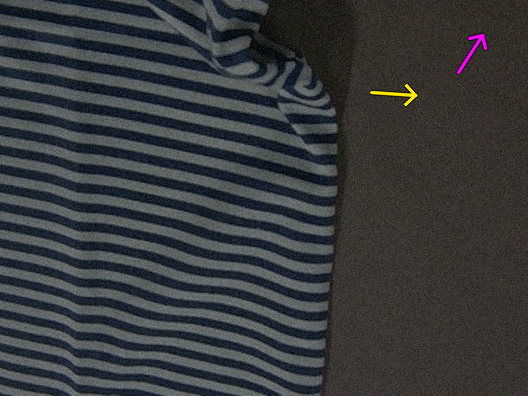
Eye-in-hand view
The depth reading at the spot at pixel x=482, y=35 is 18.1cm.
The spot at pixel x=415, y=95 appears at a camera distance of 18.7cm.
